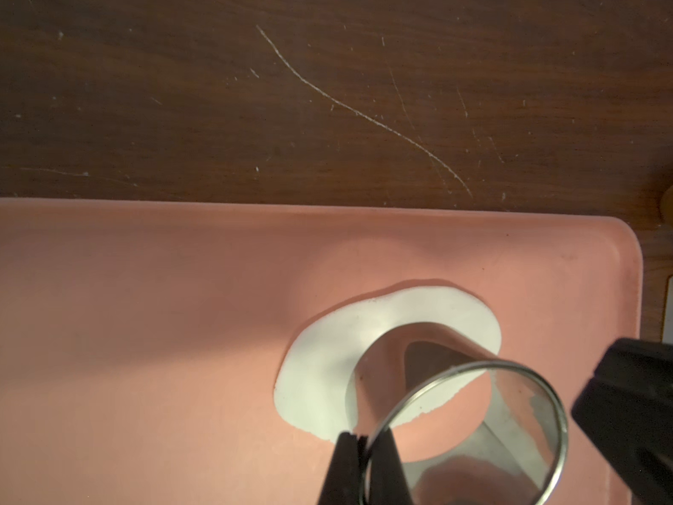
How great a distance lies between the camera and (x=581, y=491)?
0.645ft

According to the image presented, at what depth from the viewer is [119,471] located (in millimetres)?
131

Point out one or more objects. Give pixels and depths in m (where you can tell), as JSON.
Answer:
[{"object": "steel ring", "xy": [526, 417]}, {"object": "dough", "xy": [319, 377], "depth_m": 0.152}]

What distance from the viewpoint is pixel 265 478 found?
14.6 cm

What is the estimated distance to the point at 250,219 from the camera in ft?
0.479

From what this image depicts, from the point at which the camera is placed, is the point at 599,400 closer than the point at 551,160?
Yes

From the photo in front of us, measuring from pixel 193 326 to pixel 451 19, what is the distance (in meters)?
0.218

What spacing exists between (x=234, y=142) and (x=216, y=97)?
21 mm

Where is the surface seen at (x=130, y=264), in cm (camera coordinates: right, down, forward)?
(-9.4, 0.6, 13.4)

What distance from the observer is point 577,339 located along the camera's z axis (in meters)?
0.196

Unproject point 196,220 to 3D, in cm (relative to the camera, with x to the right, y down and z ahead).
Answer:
(-6.7, -1.4, 14.1)

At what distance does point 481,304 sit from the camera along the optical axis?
0.176m

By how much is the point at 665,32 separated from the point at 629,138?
3.30 inches

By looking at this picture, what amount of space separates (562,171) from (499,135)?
0.056 meters

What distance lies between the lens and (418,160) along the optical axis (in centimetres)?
17.0

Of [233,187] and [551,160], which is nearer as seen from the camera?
[233,187]

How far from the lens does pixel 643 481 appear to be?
6.9cm

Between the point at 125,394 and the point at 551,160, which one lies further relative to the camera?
the point at 551,160
